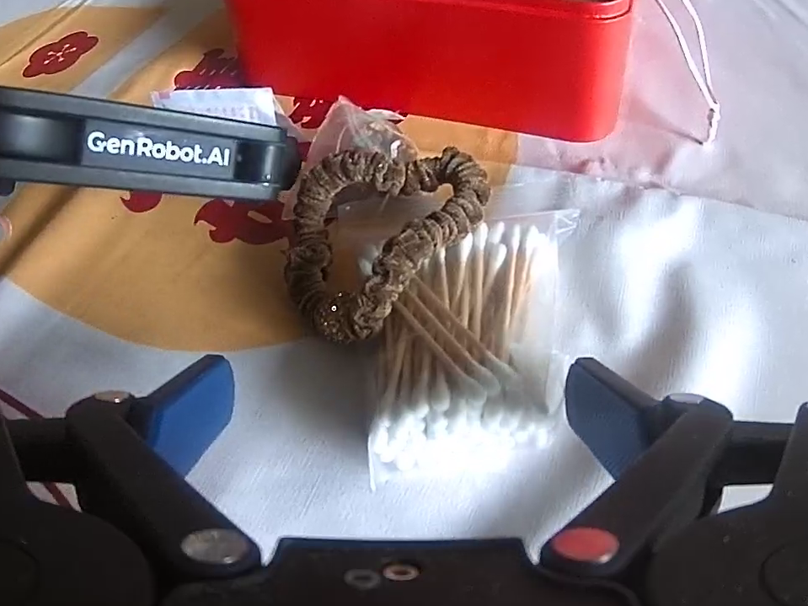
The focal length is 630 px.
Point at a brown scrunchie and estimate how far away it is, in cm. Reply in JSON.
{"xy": [348, 319], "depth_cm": 17.2}
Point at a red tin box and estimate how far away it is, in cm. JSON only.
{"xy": [535, 64], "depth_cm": 22.7}
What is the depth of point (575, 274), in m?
0.193
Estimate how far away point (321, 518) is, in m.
0.148
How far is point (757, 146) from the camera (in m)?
0.236
